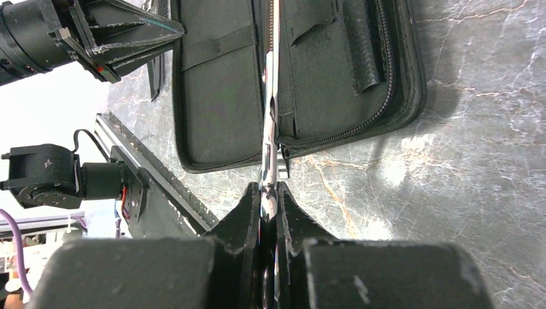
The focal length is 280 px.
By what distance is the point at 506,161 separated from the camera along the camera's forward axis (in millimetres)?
119

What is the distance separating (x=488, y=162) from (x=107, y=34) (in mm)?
303

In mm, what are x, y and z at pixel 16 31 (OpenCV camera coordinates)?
(-214, -104, 232)

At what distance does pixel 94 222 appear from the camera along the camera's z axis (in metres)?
0.663

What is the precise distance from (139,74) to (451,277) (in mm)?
526

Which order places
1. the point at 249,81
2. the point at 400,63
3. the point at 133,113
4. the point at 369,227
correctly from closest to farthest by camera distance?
the point at 400,63 → the point at 369,227 → the point at 249,81 → the point at 133,113

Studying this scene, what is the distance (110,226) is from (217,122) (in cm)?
45.8

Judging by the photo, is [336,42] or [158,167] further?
[158,167]

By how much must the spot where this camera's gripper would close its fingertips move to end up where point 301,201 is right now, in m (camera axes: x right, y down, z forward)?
(0.022, 0.016, 0.052)

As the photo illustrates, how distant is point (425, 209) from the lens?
14.2 cm

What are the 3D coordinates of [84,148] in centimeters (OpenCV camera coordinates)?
(-36.4, -1.4, 53.4)

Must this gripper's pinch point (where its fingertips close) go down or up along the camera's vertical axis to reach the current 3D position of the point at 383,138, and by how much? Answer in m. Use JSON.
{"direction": "up", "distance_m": 0.027}

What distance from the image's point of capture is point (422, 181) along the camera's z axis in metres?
0.143

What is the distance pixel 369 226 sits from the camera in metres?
0.163

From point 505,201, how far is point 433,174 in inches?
1.20

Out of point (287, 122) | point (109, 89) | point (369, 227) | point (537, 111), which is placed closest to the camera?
point (537, 111)

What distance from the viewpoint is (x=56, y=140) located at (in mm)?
666

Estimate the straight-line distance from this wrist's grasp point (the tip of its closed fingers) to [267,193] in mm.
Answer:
30

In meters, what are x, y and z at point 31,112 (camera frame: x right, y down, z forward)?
(-0.539, -0.096, 0.618)

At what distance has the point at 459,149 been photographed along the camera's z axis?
132mm

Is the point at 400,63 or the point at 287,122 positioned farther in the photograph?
the point at 287,122

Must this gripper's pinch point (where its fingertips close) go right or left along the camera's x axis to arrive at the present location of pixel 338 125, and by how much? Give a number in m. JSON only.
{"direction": "right", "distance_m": 0.042}

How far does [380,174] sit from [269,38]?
0.135 metres

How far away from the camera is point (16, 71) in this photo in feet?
0.819

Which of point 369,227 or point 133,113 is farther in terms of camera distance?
point 133,113

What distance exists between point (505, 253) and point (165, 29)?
298 millimetres

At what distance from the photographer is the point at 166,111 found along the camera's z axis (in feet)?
1.254
